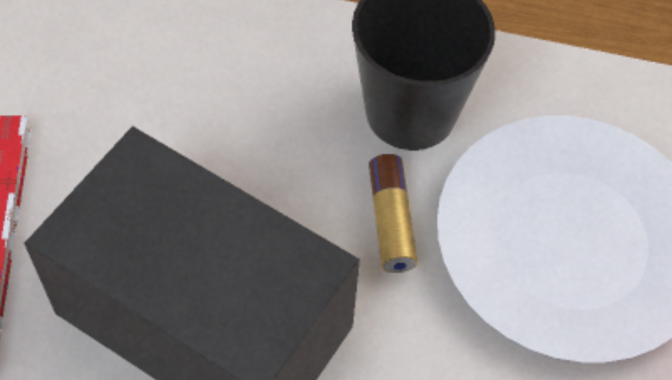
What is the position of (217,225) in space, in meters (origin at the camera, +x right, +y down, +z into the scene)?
(-0.060, 0.018, 0.560)

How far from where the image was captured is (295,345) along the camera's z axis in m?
0.528

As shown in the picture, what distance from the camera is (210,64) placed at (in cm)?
71.8

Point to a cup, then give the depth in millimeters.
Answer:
(423, 47), 692 millimeters

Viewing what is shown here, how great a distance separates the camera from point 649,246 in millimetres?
654

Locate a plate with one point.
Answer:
(575, 238)

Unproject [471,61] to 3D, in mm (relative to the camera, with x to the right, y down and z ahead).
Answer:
(83, -79, 662)

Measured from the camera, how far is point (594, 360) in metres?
0.605

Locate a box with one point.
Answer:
(196, 283)

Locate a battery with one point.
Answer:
[392, 213]

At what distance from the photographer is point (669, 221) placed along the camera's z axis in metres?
0.656

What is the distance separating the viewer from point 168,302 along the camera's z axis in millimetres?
538

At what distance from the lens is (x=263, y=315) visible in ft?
1.757

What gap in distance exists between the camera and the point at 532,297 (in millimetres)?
635
